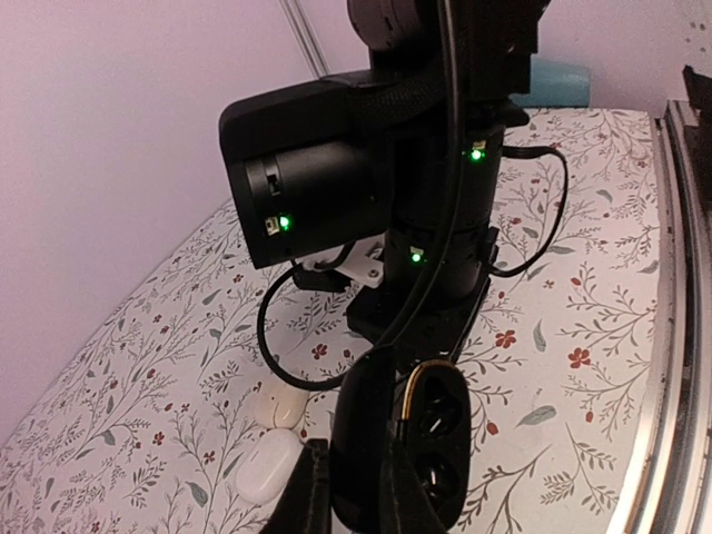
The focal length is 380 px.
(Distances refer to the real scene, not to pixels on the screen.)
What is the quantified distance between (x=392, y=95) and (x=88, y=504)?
1.532ft

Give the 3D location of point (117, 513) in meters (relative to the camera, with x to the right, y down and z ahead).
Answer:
(-0.233, 0.249, 0.268)

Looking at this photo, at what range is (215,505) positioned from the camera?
0.840 ft

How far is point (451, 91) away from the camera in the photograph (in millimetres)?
117

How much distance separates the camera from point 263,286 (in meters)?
0.459

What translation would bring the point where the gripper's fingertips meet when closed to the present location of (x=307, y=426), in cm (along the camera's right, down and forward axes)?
(-3.8, 8.3, 19.7)

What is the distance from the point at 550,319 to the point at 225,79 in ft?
2.302

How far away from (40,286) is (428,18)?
0.648 meters

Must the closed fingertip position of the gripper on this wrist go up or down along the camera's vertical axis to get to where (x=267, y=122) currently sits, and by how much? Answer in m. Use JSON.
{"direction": "up", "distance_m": 0.100}

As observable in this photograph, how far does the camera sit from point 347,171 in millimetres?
134

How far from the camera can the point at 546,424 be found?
22.0cm

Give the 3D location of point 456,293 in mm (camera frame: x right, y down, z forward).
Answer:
(57, 17, 203)

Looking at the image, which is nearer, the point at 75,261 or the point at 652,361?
the point at 652,361

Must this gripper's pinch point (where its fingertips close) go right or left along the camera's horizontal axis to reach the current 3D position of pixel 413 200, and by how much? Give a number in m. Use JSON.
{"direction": "right", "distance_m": 0.027}

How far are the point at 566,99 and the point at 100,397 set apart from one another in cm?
83.9

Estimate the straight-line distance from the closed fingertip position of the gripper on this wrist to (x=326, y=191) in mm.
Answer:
87

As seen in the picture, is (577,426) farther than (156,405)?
No

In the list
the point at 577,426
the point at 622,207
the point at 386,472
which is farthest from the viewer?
the point at 622,207

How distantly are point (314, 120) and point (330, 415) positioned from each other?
240 millimetres

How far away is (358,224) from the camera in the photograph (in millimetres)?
145

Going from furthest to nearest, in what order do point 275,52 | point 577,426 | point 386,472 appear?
point 275,52 → point 577,426 → point 386,472

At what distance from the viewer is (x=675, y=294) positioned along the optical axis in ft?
0.789

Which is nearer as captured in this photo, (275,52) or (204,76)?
(204,76)

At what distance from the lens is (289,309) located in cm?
40.9

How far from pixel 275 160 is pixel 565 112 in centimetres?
58.3

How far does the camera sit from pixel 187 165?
2.119ft

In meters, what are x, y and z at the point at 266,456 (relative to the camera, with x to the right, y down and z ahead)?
(-0.065, 0.145, 0.253)
